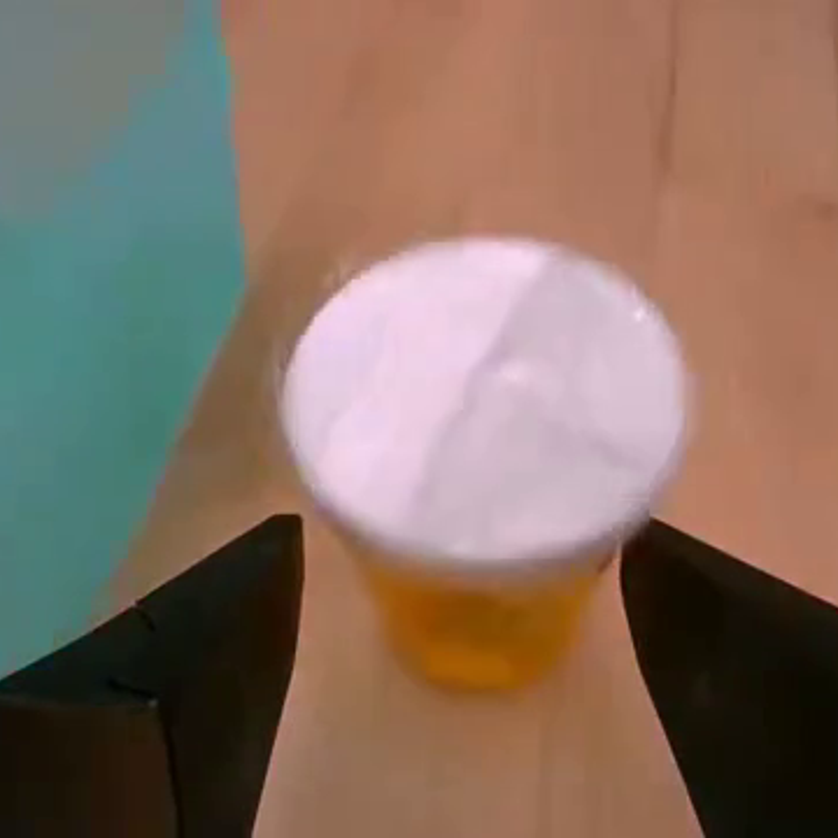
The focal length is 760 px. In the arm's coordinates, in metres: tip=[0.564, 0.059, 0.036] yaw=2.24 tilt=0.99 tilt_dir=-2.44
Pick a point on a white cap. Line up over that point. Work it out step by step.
White cap: at (485, 396)
Spot straight below the gripper: (465, 558)
Gap right in the image ≈ 0.002 m
Gap up in the image ≈ 0.006 m
Image right, in the arm's axes = (cos(yaw), sin(yaw)) = (cos(2.24), sin(2.24)) = (-0.620, 0.784)
Image up, in the arm's axes = (-sin(yaw), cos(yaw)) = (-0.784, -0.620)
Move = gap right · image right + gap up · image up = 0.002 · (-0.620, 0.784) + 0.006 · (-0.784, -0.620) = (-0.006, -0.002) m
Target = tip + move = (0.564, 0.059) + (-0.006, -0.002) = (0.558, 0.057) m
Distance to move = √((-0.006)² + (-0.002)²) = 0.006 m
Lined up to begin with (within 0.02 m)? 0.006 < 0.02, so yes
